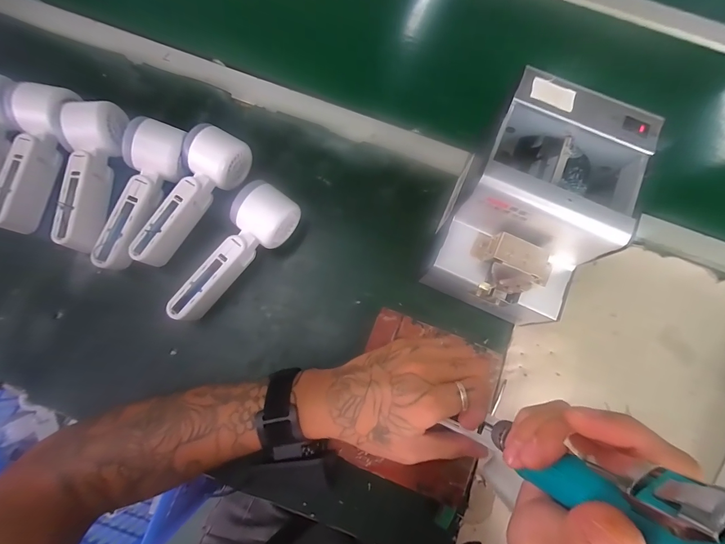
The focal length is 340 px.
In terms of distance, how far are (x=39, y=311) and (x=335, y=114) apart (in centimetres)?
39.5

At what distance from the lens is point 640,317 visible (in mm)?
387

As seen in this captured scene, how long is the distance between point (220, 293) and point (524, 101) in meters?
0.340

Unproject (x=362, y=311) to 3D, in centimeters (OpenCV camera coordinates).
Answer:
(0.0, 4.5, 39.0)

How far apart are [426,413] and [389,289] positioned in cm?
17.1

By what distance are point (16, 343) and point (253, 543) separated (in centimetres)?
35.7

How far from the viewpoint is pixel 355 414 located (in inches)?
10.66

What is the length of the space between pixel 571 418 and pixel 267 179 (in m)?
0.370

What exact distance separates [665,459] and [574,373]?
0.813 ft

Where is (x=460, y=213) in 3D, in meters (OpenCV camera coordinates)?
(0.093, -0.056, 0.325)

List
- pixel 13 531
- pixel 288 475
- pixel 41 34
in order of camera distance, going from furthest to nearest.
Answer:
pixel 41 34, pixel 288 475, pixel 13 531

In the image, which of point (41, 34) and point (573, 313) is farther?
point (41, 34)

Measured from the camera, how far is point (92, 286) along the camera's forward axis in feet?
1.212

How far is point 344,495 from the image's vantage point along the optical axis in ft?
1.107

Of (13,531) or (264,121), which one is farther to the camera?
(264,121)

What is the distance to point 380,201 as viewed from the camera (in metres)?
0.419

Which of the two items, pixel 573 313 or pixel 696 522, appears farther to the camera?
pixel 573 313

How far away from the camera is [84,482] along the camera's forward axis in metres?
0.262

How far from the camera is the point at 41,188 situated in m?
0.383

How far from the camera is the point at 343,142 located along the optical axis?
16.98 inches

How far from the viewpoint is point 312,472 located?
0.336 meters

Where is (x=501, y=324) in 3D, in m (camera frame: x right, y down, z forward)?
(0.155, 0.059, 0.383)

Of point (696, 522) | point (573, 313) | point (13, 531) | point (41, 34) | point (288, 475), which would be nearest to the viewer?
point (696, 522)
